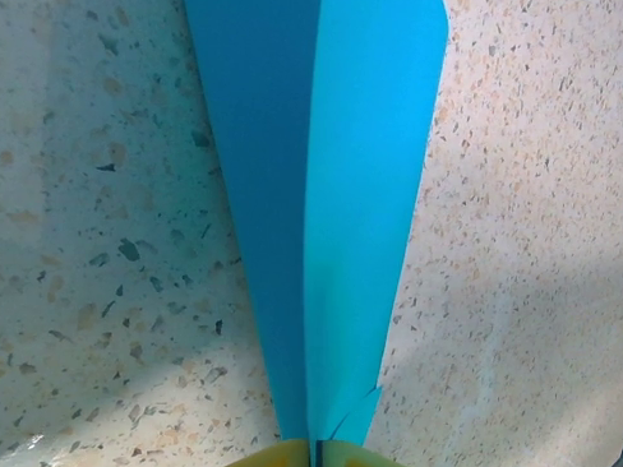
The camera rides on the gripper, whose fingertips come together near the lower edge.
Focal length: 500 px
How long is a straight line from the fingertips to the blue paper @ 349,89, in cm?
About 8.2 cm from the blue paper @ 349,89.
